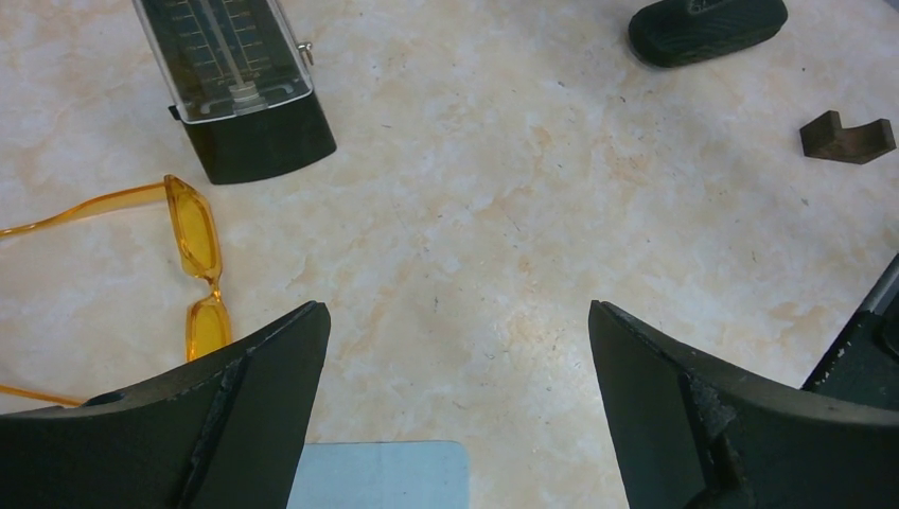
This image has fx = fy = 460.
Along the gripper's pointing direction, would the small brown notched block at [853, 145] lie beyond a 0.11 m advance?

yes

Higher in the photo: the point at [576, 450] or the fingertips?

the fingertips

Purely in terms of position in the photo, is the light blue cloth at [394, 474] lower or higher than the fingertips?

lower

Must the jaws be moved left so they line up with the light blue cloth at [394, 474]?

yes

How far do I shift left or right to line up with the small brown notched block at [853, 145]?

right 0.351 m

